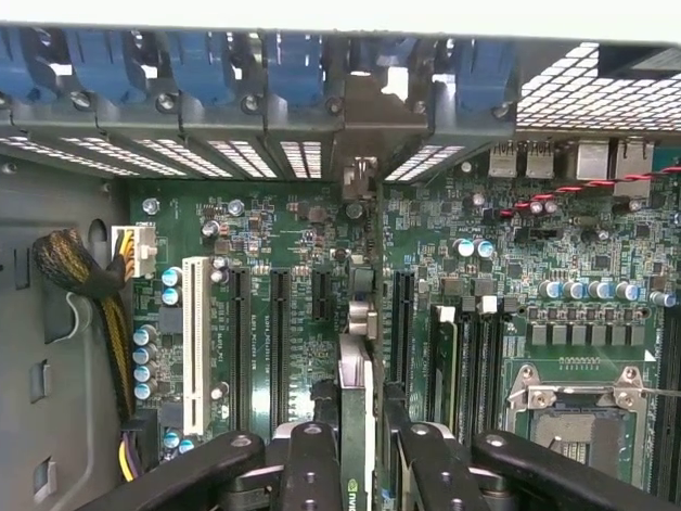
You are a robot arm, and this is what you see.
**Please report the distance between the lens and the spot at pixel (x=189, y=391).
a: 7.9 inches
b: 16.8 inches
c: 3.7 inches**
a

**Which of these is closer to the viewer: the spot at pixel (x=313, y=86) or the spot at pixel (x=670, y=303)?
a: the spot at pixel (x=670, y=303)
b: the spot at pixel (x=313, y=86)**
b

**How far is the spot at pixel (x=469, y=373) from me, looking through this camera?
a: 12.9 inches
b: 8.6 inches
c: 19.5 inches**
b

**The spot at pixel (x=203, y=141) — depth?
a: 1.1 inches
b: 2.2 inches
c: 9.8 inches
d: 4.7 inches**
d

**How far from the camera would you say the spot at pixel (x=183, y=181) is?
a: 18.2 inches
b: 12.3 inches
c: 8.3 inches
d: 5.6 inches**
c

